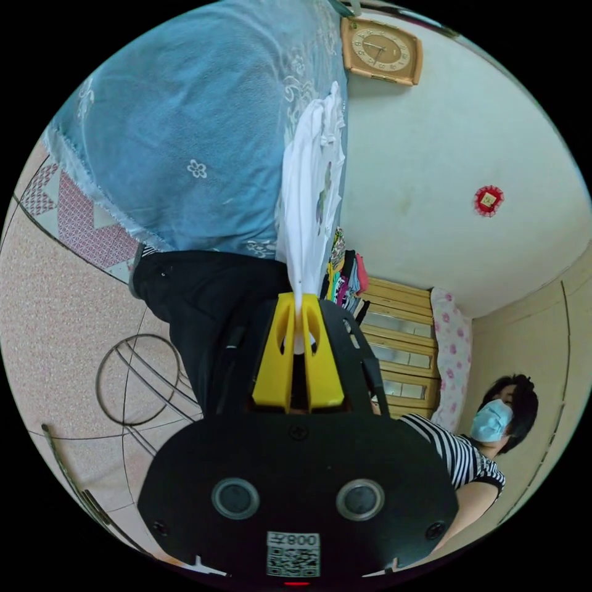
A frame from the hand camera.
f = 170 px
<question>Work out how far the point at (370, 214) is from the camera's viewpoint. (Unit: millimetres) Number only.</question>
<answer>1473</answer>
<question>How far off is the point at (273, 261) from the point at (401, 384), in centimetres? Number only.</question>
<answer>248.9</answer>
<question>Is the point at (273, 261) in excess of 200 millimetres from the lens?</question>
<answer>Yes.</answer>
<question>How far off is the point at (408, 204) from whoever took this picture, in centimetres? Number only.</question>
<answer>120.4</answer>
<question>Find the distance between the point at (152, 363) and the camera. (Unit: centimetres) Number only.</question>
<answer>66.9</answer>
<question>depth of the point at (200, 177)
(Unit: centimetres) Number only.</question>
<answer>15.0</answer>
